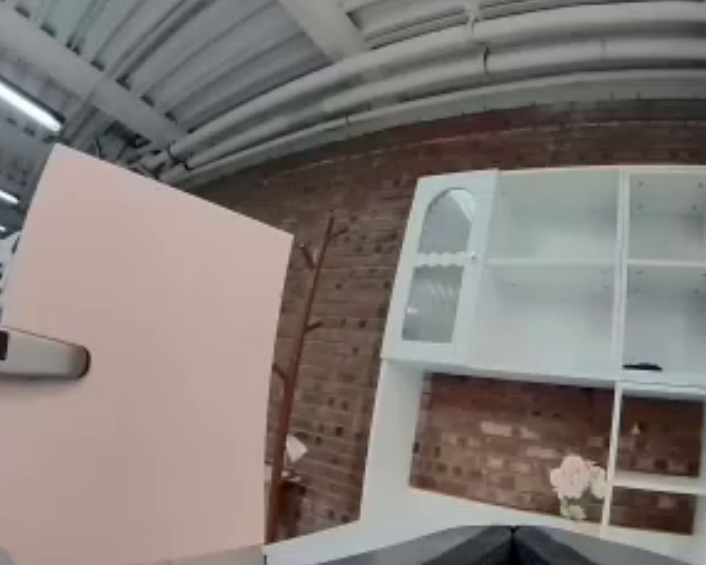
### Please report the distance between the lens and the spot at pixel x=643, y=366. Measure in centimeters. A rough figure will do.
73

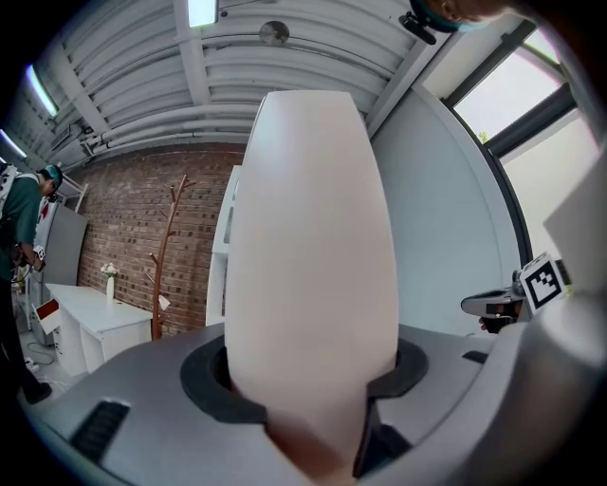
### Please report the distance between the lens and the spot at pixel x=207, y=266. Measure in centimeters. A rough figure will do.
101

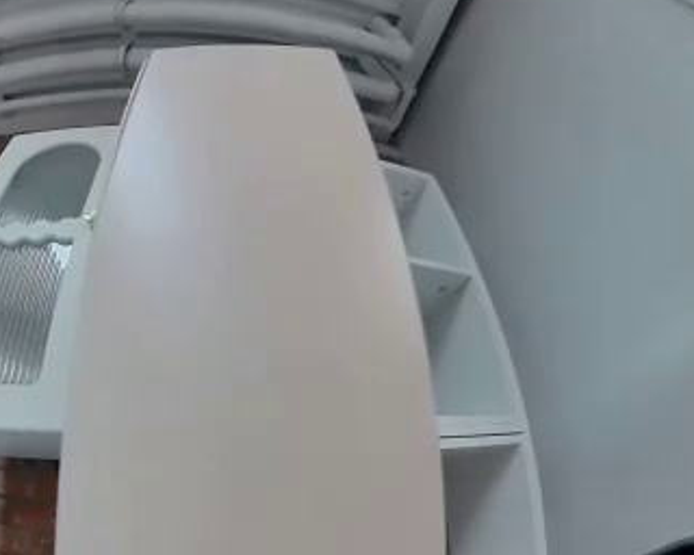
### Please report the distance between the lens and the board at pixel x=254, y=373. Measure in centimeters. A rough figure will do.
7

